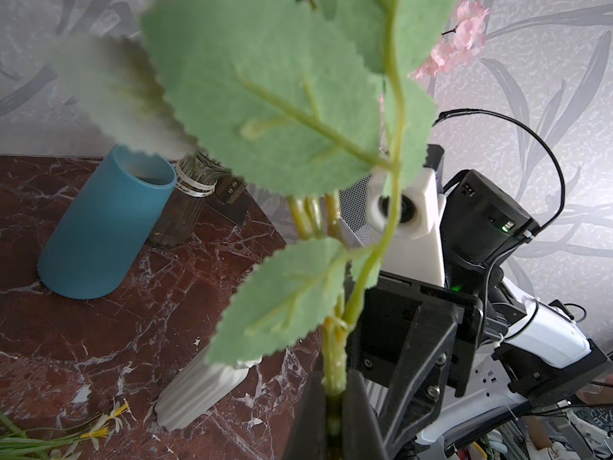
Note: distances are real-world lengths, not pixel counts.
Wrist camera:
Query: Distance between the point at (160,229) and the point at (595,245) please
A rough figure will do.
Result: about 94 centimetres
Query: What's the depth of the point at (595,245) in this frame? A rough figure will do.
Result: about 59 centimetres
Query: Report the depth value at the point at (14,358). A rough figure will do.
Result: about 36 centimetres
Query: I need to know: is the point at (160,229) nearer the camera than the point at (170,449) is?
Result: no
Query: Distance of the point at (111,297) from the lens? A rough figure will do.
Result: about 47 centimetres
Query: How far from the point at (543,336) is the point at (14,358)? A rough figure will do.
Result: about 62 centimetres
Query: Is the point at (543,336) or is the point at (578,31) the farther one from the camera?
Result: the point at (578,31)
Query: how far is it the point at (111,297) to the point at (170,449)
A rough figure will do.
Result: about 22 centimetres
